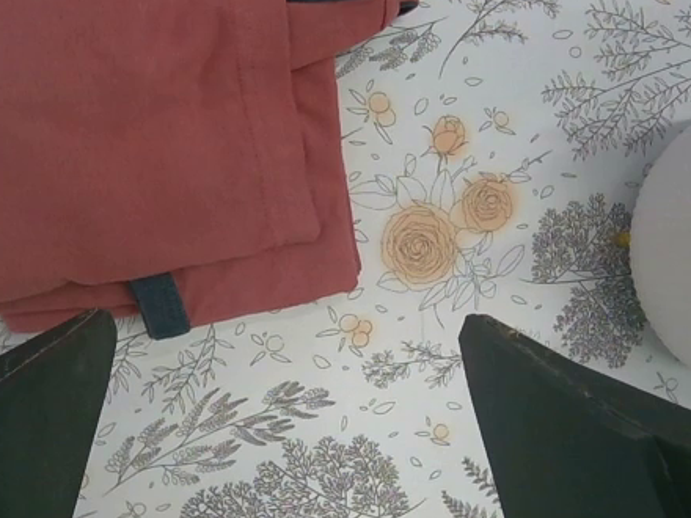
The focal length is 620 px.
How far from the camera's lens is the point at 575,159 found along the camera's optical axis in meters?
0.326

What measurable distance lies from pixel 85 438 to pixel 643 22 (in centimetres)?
33.8

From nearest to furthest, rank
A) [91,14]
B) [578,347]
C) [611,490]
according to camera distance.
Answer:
[611,490], [91,14], [578,347]

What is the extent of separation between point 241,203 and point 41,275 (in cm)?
8.6

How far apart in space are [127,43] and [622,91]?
0.819 feet

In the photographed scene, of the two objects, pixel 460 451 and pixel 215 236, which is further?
pixel 460 451

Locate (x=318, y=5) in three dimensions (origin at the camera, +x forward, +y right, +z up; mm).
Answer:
(252, -12, 105)

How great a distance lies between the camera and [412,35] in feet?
0.993

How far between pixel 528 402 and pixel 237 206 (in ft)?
0.564

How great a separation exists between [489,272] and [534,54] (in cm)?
11.3

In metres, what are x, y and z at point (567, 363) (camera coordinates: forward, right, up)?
(0.113, 0.039, -0.018)

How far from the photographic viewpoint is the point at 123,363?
0.889 feet

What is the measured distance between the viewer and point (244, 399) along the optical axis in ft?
0.935

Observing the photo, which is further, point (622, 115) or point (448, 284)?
point (622, 115)

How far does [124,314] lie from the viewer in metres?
0.259

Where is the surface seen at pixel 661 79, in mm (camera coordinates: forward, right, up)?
(338, 167, 95)

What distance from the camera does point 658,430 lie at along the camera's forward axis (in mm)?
82

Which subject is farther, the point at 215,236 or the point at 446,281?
the point at 446,281

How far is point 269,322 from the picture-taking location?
0.943 feet

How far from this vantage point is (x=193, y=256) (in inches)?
9.81

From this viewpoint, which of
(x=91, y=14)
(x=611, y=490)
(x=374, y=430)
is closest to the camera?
(x=611, y=490)

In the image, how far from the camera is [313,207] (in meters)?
0.272

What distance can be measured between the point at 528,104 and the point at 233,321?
18.3 cm
